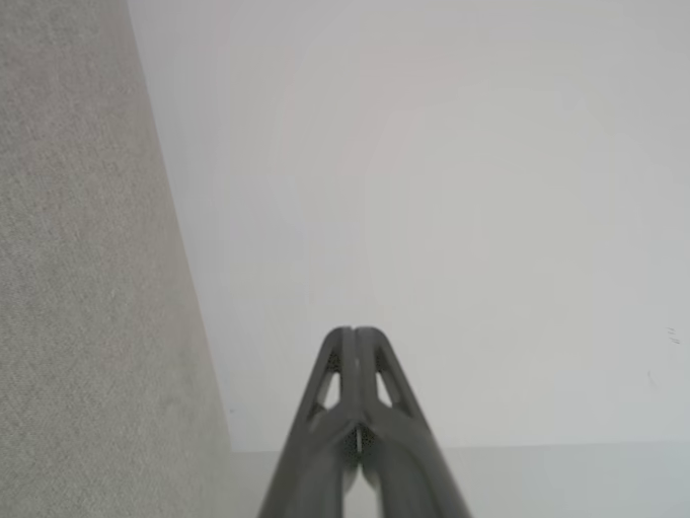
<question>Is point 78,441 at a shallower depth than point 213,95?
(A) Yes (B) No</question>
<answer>(A) Yes</answer>
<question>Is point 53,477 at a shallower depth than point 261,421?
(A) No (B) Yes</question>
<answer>(B) Yes</answer>
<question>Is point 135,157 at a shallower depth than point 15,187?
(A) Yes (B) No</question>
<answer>(B) No</answer>
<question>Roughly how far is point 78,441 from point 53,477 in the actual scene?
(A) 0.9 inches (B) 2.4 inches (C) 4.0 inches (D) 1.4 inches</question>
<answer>(A) 0.9 inches</answer>
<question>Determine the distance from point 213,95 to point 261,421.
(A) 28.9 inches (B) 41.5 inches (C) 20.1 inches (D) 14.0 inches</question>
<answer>(C) 20.1 inches</answer>
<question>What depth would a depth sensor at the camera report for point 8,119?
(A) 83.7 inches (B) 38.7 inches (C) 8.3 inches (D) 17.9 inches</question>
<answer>(C) 8.3 inches</answer>
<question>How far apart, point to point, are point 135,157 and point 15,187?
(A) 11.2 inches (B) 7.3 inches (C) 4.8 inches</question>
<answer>(C) 4.8 inches</answer>
